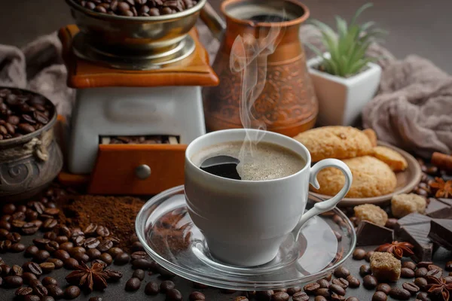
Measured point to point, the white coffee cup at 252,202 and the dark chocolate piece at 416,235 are 5.9 inches apart.
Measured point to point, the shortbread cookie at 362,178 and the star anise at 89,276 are 8.9 inches apart.
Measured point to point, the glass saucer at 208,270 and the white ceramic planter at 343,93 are 11.1 inches apart.
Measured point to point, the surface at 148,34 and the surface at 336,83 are 7.9 inches apart.
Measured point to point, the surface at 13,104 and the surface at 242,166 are 7.7 inches apart.
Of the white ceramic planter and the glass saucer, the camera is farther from the white ceramic planter.
